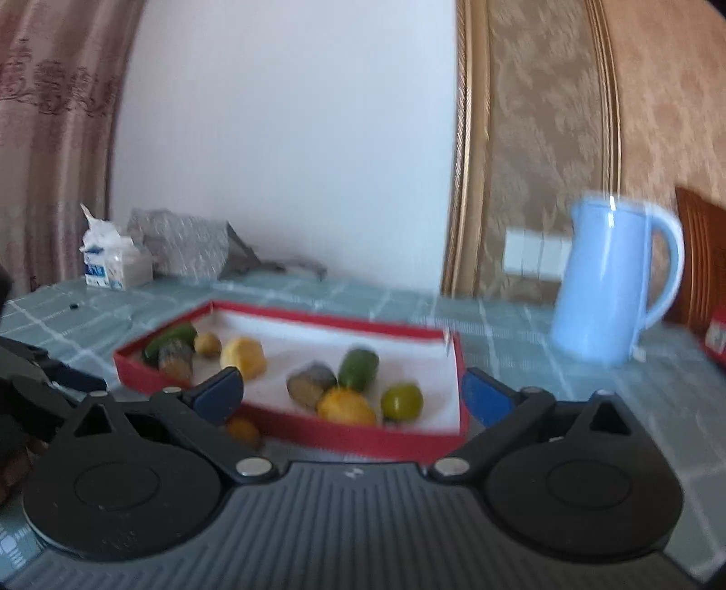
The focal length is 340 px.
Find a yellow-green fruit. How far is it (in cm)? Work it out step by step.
Position in the image: (402, 404)
Endpoints: (380, 401), (423, 401)
Span in the image = 423 - 380 = 43 px
Physical span ≈ 3.5 cm
Depth = focal length · physical span / span in the image = 340 · 3.5 / 43 = 27.7 cm
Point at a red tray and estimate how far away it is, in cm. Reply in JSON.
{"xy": [298, 339], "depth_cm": 41.1}
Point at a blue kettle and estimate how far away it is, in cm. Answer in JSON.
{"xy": [601, 314], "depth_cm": 38.4}
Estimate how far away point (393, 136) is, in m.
0.791
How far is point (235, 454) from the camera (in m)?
0.061
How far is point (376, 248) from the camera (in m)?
0.859
